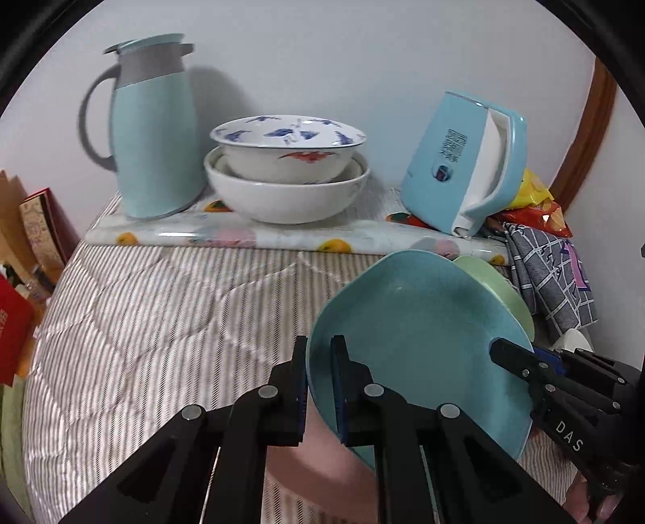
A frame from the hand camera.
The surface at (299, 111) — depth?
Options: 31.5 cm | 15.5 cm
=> 31.5 cm
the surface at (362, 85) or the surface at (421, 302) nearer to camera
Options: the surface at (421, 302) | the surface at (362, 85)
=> the surface at (421, 302)
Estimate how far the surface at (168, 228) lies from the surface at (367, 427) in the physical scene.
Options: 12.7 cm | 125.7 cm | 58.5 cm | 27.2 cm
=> 27.2 cm
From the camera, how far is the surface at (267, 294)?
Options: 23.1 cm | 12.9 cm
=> 23.1 cm
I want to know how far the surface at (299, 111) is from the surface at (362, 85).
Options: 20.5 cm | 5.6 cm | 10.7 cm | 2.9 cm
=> 10.7 cm
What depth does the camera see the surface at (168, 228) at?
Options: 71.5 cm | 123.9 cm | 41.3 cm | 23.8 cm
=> 23.8 cm
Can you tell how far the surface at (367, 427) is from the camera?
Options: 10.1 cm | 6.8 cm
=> 6.8 cm
